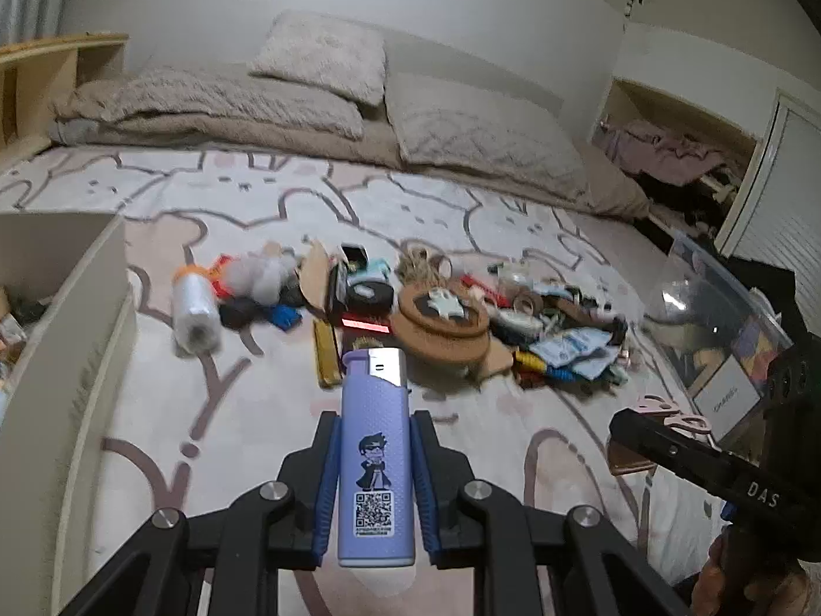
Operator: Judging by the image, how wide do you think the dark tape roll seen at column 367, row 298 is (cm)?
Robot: Roughly 4.7 centimetres.
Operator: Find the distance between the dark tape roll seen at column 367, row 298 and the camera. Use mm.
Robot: About 352 millimetres.
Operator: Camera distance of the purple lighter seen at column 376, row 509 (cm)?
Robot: Depth: 9.4 centimetres.
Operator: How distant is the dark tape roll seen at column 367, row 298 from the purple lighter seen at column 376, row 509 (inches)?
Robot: Approximately 10.7 inches.
